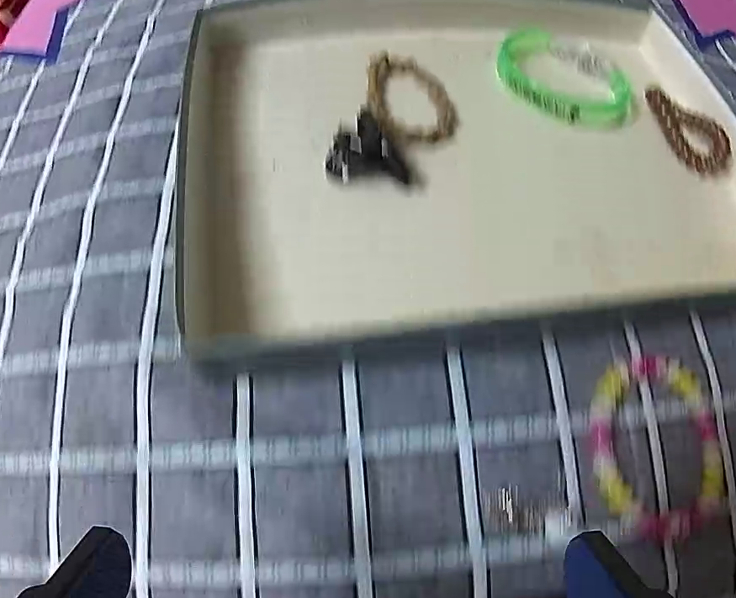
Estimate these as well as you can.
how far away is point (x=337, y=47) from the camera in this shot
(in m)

0.275 meters.

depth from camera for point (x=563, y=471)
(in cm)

17.2 centimeters.

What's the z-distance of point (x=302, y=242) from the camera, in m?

0.210 meters.

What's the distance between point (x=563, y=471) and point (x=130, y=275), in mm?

191 millimeters.

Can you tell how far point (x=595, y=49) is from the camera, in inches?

11.4 inches.

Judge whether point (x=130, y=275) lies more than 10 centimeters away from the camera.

Yep.

